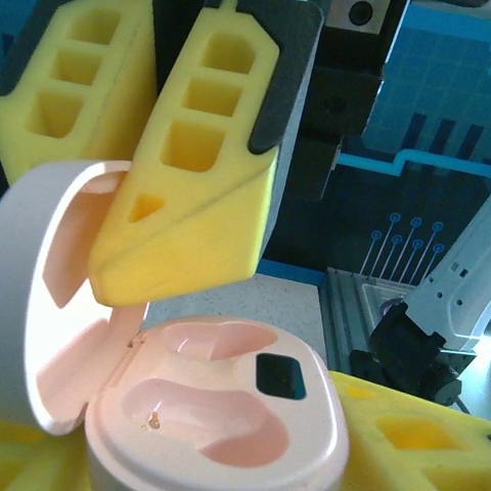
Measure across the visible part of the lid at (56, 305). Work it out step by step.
Physical size ≈ 3.6 cm
Opposite edges: (56, 163), (56, 434)
Apparent size = 434 - 163 = 271 px
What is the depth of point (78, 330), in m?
0.07
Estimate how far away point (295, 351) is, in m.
0.08
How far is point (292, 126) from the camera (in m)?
0.08
